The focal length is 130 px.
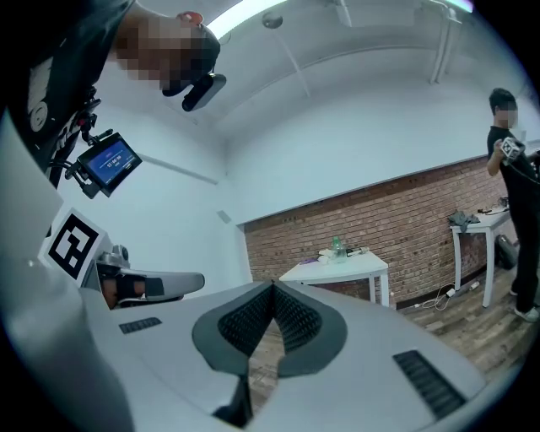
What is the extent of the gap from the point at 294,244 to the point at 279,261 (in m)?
0.324

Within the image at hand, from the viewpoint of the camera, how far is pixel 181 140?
140.7 centimetres

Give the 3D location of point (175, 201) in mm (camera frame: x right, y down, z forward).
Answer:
(-1163, -218, 1300)

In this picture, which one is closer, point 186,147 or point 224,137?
point 186,147

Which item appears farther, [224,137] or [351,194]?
[224,137]

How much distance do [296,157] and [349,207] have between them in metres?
0.892

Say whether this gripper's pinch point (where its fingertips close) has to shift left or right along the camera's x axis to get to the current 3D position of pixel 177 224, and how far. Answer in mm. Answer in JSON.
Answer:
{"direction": "left", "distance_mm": 1103}

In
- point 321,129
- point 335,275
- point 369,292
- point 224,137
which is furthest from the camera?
point 224,137

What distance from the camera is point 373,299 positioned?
102.7 cm

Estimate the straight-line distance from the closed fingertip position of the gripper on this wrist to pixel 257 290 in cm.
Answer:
2.0

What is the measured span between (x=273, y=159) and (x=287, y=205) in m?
0.709

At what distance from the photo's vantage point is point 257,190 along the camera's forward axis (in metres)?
1.765

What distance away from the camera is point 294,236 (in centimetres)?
161.1

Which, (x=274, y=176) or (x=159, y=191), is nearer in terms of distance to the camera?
(x=159, y=191)

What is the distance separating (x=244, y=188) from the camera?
1.890 metres

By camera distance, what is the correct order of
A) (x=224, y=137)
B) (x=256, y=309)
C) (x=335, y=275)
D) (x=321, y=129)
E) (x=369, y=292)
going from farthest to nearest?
(x=224, y=137) → (x=321, y=129) → (x=369, y=292) → (x=335, y=275) → (x=256, y=309)

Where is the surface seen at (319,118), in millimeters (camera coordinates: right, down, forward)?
(625, -1353, 1379)

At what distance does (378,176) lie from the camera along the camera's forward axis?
1.048m

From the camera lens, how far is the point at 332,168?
129.0cm

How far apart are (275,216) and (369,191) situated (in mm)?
1218

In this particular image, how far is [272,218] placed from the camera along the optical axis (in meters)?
1.801

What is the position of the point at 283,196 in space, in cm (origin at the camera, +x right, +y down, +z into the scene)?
(13.1, -29.1, 156.9)

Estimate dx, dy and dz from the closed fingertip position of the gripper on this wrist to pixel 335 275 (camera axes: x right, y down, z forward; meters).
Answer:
(0.455, 0.349, 0.703)

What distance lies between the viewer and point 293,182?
1514mm

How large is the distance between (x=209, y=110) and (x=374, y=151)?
2.438 meters

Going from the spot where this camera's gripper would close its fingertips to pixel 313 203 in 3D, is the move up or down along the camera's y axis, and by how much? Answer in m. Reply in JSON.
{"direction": "up", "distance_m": 0.246}

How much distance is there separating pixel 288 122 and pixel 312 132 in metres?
0.460
